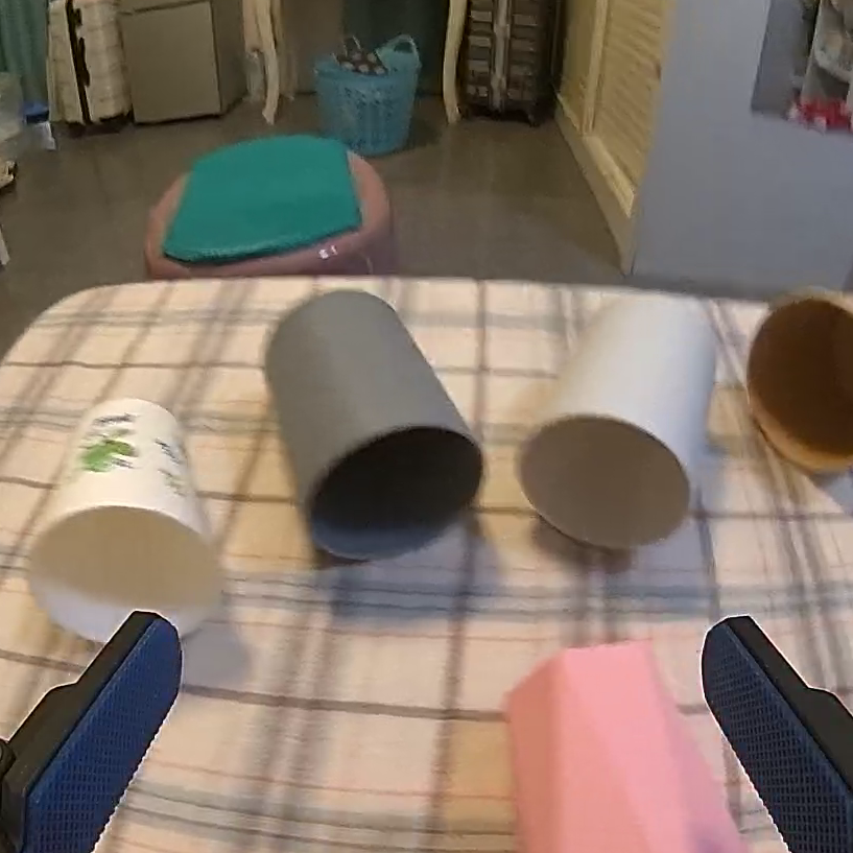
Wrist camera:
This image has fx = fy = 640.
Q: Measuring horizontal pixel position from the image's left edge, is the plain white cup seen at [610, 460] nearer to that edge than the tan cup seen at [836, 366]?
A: Yes.
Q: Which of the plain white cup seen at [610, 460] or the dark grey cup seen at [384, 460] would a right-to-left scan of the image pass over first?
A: The plain white cup.
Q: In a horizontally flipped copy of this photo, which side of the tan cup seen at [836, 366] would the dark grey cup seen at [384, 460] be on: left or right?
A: Right.
